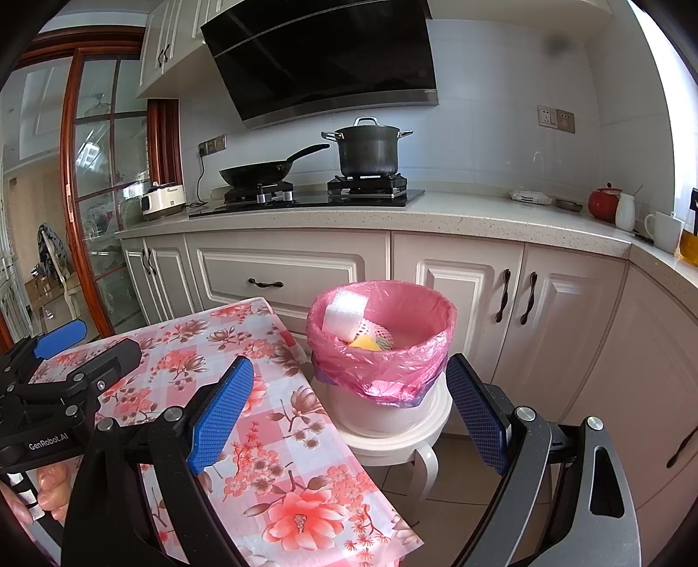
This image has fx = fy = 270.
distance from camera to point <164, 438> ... 59 millimeters
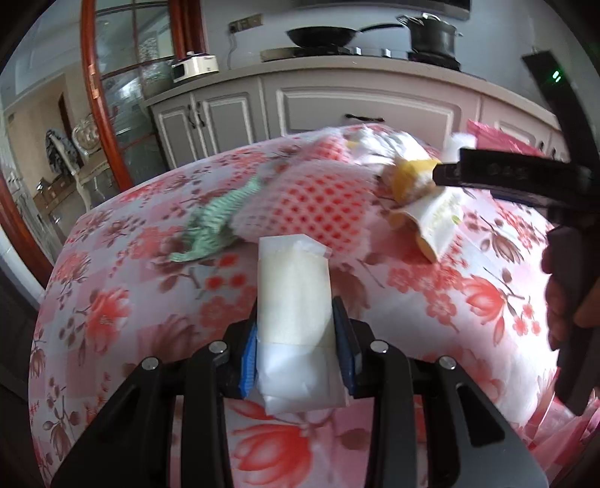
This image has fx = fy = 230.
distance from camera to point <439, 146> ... 580 millimeters
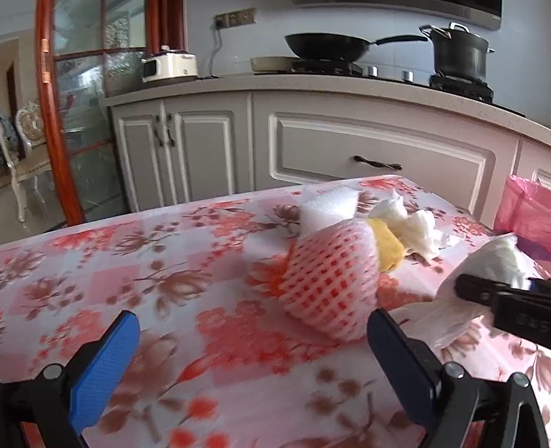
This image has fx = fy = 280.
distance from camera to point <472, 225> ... 369 millimeters
